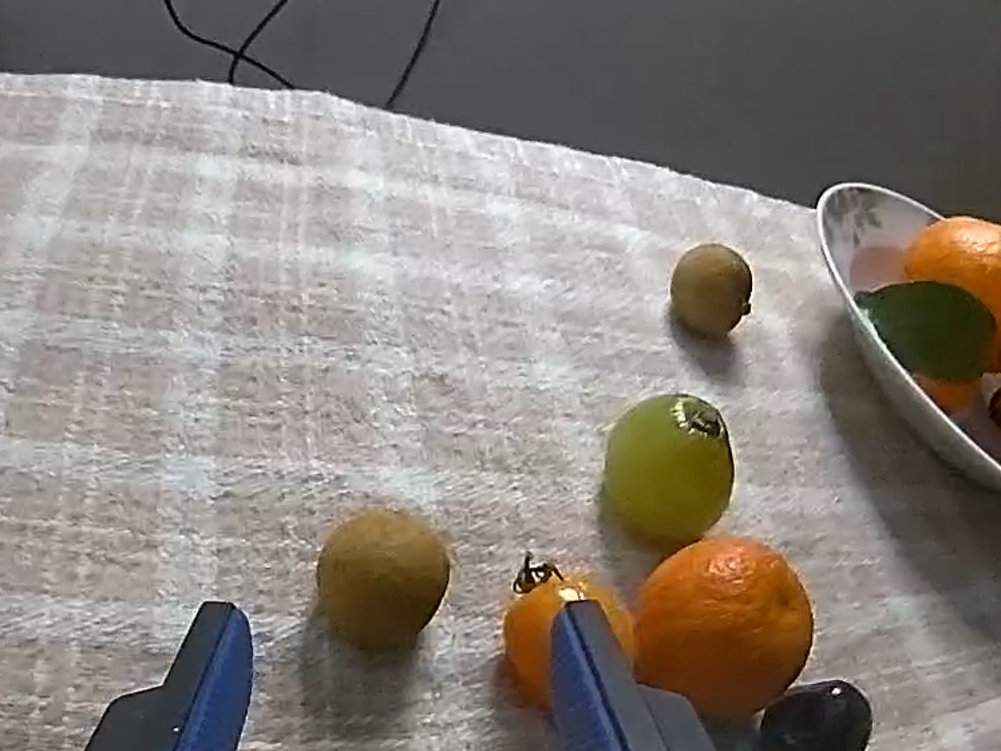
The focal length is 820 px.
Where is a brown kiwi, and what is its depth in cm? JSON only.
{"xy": [383, 612], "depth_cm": 14.8}
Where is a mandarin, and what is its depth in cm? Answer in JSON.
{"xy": [721, 625], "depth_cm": 14.5}
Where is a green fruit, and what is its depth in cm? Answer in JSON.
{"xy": [668, 465], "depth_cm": 18.0}
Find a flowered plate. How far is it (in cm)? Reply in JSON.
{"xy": [891, 378], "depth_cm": 22.8}
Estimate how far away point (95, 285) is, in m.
0.200
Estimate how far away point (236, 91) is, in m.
0.278
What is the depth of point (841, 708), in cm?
14.9
